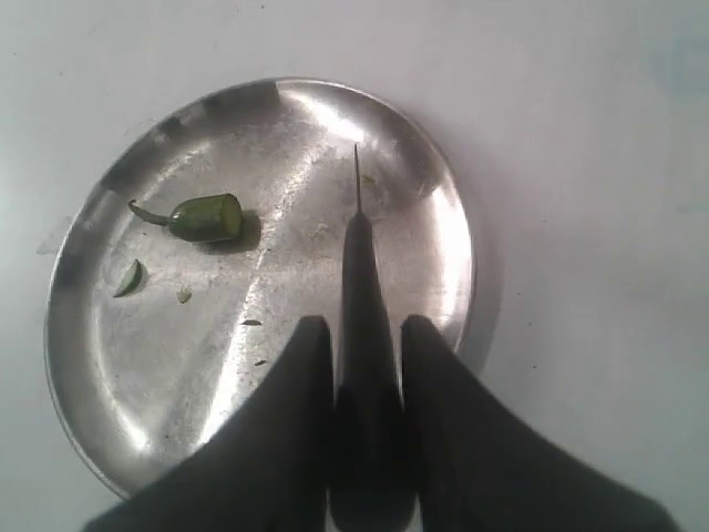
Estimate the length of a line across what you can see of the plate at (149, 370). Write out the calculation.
Actual size ≈ 25.4 cm
Opposite edges: (47, 350), (450, 168)
Size in pixels = √((450 − 47)² + (350 − 168)²) = 442 px
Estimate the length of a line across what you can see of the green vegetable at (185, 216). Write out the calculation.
Actual size ≈ 2.4 cm
Opposite edges: (184, 201), (187, 241)
Size in pixels = √((187 − 184)² + (241 − 201)²) = 40 px
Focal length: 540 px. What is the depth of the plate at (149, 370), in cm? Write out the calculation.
Distance from the camera = focal length × actual size ÷ size in pixels = 540 × 25.4 ÷ 442 = 31.0 cm
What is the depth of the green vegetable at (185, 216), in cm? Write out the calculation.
Distance from the camera = focal length × actual size ÷ size in pixels = 540 × 2.4 ÷ 40 = 32.4 cm
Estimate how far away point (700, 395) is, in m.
0.25
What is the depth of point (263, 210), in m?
0.34
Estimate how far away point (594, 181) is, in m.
0.31
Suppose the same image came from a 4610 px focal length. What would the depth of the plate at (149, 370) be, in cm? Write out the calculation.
Distance from the camera = focal length × actual size ÷ size in pixels = 4610 × 25.4 ÷ 442 = 264.9 cm
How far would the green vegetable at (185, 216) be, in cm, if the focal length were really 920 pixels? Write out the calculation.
Distance from the camera = focal length × actual size ÷ size in pixels = 920 × 2.4 ÷ 40 = 55.2 cm
